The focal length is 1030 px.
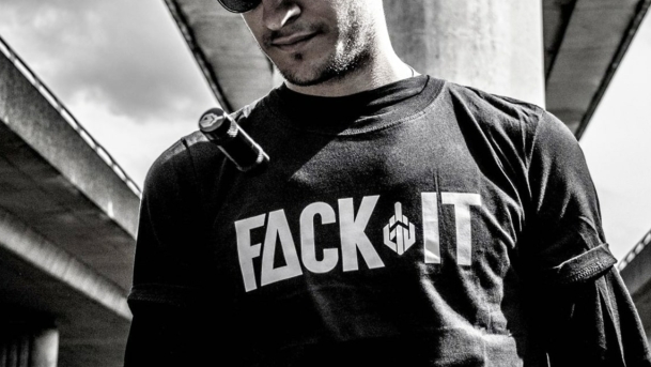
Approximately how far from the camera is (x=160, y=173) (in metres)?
2.34

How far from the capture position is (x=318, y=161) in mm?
2227

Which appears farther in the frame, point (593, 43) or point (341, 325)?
point (593, 43)

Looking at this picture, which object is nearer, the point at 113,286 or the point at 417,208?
the point at 417,208

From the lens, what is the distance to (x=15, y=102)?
16806mm

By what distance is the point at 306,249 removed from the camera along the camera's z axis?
2.13m

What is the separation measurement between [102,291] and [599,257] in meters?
28.1

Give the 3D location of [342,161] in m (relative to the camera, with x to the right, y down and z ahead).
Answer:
(0.04, -0.05, 2.21)

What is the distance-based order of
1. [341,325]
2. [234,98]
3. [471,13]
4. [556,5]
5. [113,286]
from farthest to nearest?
[113,286], [234,98], [556,5], [471,13], [341,325]

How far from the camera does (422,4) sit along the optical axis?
14.4ft

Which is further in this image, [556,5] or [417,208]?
[556,5]

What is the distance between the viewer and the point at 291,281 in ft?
6.95

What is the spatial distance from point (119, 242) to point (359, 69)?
76.4ft

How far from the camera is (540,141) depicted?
230cm

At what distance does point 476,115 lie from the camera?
2.32 meters

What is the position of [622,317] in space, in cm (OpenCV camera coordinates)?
(67, 30, 231)

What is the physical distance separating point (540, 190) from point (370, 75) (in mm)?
463

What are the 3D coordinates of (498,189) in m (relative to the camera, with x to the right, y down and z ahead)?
(0.37, 0.01, 2.21)

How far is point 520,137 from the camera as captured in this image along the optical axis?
2287 mm

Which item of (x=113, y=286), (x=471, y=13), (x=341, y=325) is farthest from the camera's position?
(x=113, y=286)

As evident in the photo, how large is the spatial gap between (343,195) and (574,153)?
0.57 meters

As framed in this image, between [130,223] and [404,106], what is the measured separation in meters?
22.7

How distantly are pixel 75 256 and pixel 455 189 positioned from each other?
25.3 metres
